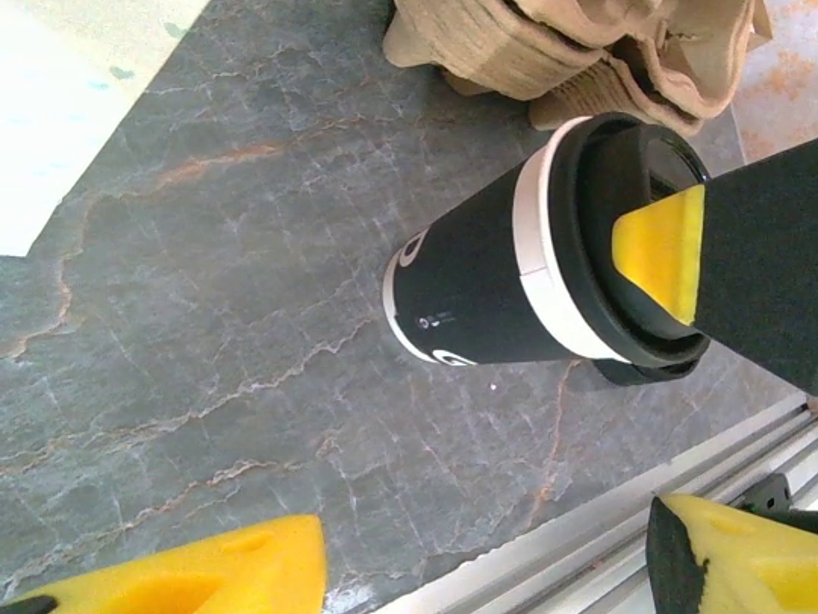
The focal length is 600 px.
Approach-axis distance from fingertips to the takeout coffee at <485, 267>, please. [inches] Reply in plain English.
Moving straight along its axis, the tool tip reaches the level of the takeout coffee at <485, 267> after 4.9 in.

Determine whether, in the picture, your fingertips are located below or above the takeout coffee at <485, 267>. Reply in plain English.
The fingertips appear below the takeout coffee at <485, 267> in the picture.

